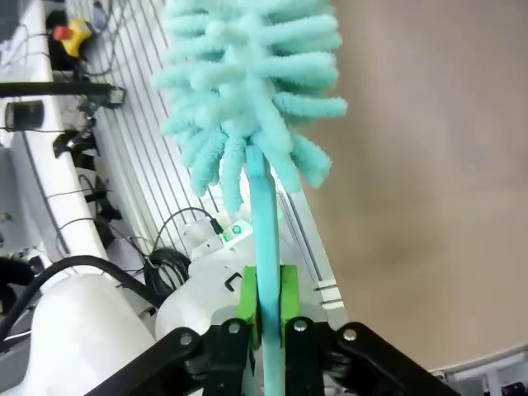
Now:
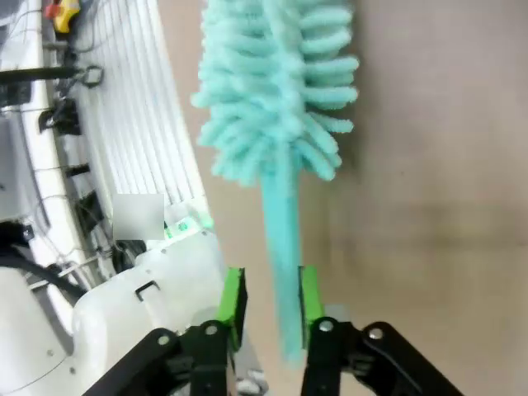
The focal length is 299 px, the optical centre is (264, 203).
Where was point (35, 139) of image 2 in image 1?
[49, 164]
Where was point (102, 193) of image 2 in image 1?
[130, 214]
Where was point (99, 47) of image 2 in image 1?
[116, 70]
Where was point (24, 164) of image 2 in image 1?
[34, 191]
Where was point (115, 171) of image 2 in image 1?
[145, 189]
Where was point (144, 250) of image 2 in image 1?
[182, 263]
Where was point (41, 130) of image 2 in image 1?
[57, 154]
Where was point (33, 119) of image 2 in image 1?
[48, 143]
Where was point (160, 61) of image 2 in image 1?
hidden
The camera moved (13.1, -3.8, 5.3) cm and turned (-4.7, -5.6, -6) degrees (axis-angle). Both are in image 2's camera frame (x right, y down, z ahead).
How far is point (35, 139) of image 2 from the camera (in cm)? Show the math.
Match in image 1: (49, 164)
Lens distortion: too large to triangulate
Estimated depth ≈ 62.9 cm
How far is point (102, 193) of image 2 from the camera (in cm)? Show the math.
Match in image 1: (130, 214)
Lens distortion: too large to triangulate
Estimated depth ≈ 65.0 cm
